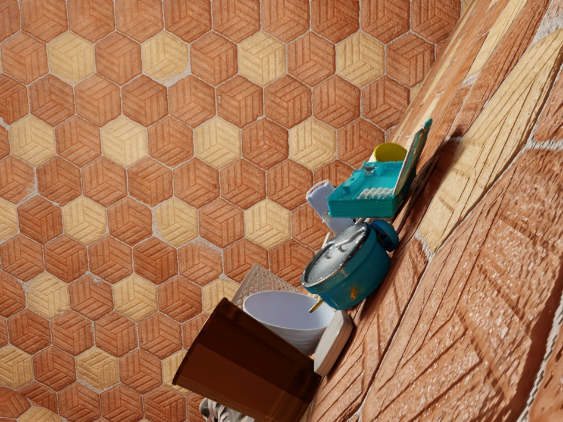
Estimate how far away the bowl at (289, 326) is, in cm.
87.1
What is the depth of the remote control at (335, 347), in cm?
73.3
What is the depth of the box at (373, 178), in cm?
80.3
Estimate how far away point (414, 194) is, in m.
0.793
